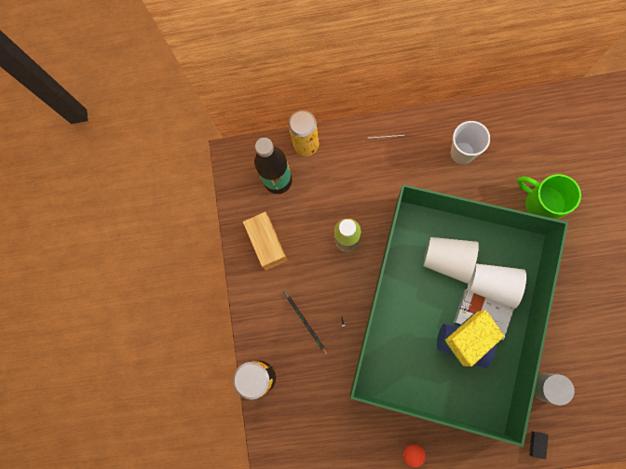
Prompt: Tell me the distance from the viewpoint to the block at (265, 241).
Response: 123 centimeters

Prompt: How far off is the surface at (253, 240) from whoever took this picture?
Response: 123 centimeters

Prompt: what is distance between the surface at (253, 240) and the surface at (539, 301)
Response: 55 centimeters

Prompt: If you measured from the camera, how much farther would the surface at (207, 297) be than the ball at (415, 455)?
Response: 103 centimeters

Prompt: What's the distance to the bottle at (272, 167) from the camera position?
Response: 115 centimeters

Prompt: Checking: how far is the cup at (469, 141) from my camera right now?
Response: 129 centimeters

